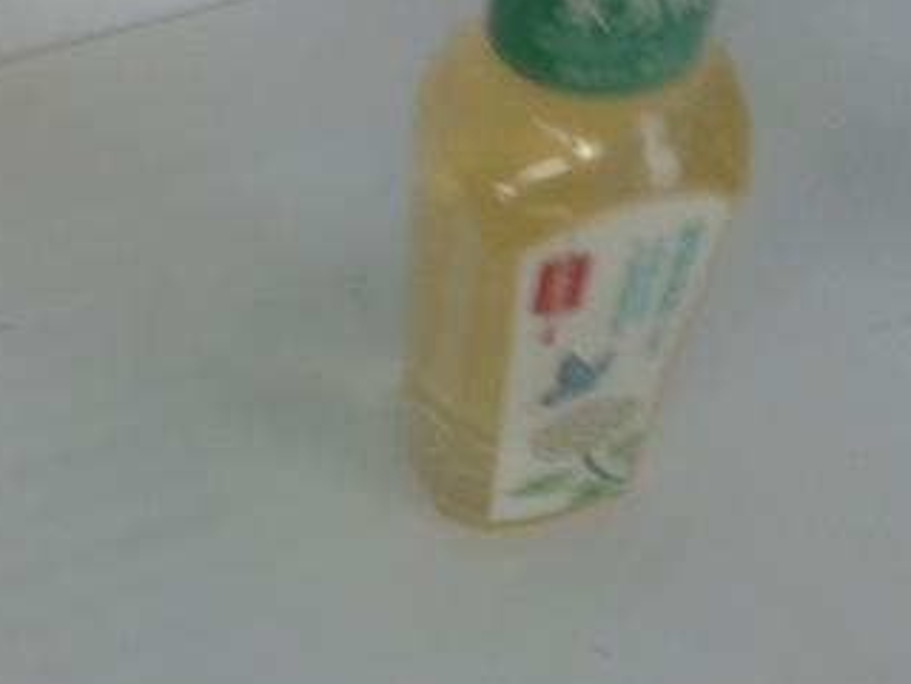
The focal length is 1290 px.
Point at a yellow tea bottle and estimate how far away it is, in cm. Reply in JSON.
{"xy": [579, 152], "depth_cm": 22.7}
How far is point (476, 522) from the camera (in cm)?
34.9
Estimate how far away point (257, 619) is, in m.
0.344
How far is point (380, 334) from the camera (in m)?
0.393
